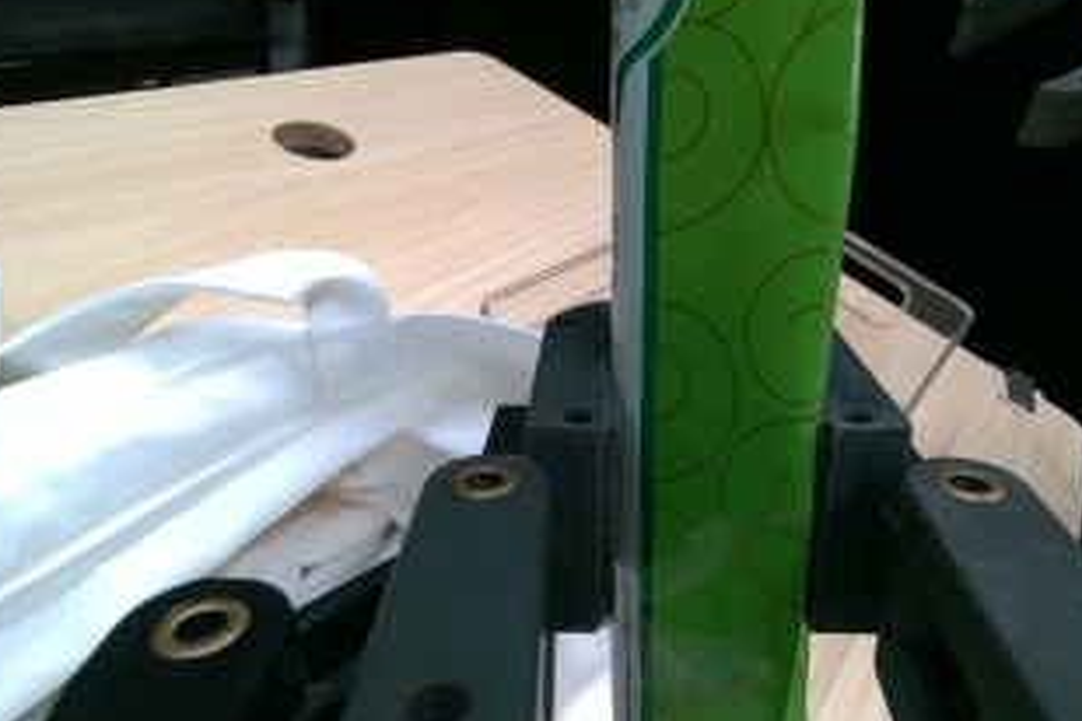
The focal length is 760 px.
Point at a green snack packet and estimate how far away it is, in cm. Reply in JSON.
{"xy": [733, 22], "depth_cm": 6.9}
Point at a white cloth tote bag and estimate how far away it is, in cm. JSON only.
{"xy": [131, 460], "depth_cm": 19.5}
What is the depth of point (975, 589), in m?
0.062
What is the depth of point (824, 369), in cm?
8.0
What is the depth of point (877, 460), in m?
0.082
